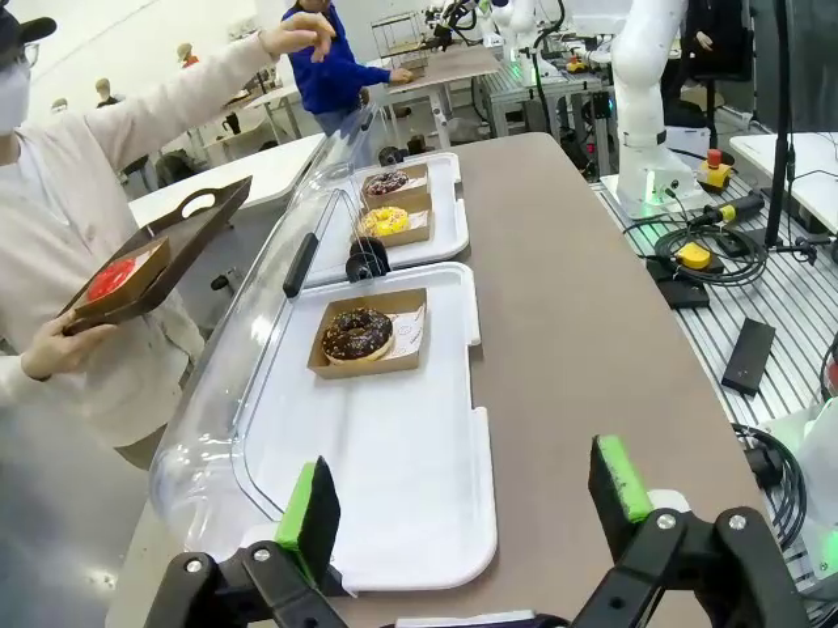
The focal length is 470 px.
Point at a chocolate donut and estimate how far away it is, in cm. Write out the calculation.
Position in the image: (356, 334)
Edges: (322, 337), (392, 329)
Apparent size = sqrt((392 - 322)^2 + (337 - 329)^2) = 70 px
True size ≈ 9.1 cm
Depth = focal length * true size / apparent size = 470 * 9.1 / 70 = 61.1 cm
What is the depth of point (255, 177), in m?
1.446
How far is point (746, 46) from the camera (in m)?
2.112
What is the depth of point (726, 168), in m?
0.952
